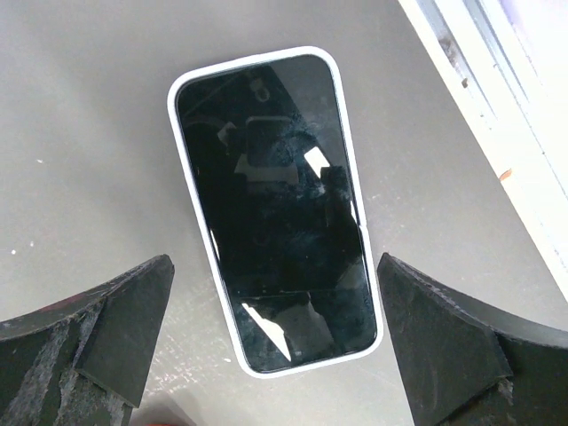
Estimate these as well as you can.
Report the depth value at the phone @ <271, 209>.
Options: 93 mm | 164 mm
164 mm

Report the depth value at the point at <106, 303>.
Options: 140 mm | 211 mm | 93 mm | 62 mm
93 mm

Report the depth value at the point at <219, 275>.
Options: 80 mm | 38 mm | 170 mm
170 mm

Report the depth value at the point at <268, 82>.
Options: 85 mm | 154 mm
154 mm

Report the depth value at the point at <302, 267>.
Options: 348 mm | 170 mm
170 mm

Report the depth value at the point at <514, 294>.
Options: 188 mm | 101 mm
188 mm

